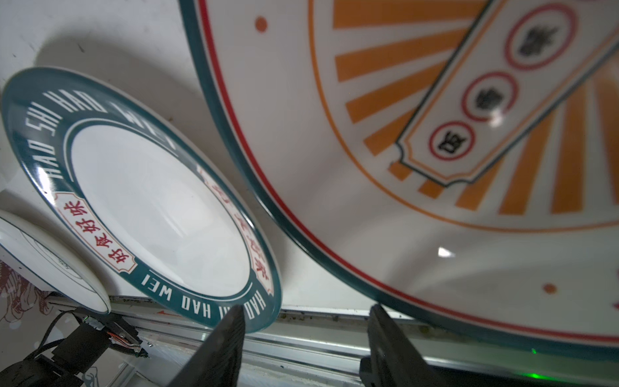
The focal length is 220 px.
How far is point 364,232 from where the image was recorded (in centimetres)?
9.0

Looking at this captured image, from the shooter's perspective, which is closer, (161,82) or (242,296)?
(161,82)

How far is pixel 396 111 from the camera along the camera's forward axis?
0.209ft

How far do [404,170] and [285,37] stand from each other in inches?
2.02

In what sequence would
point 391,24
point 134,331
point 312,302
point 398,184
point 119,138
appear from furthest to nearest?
point 134,331, point 312,302, point 119,138, point 398,184, point 391,24

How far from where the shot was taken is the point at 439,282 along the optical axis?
9.2 cm

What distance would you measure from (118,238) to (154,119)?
151 millimetres

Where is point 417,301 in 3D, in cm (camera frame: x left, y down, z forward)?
(-4.7, 4.4, 9.9)

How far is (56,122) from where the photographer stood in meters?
0.111

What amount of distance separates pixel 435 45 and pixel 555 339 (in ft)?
0.352

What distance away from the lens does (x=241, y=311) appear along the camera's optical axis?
0.298 ft

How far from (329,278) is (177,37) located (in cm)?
12.1

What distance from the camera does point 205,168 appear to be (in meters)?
0.085

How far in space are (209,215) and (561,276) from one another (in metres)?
0.147

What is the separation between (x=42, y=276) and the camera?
31.6 cm

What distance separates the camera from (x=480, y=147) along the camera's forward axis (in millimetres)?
62

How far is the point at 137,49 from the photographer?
0.275 feet

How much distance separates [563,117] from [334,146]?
5.6 cm

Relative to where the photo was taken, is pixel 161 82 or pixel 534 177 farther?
pixel 161 82

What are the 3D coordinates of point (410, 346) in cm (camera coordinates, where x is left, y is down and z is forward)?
(-3.2, 4.6, 7.3)

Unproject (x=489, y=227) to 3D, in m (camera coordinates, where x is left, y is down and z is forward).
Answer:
(-0.059, 0.010, 0.074)

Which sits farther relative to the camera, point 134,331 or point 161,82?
point 134,331

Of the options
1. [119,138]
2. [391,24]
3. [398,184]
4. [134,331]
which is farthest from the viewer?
[134,331]
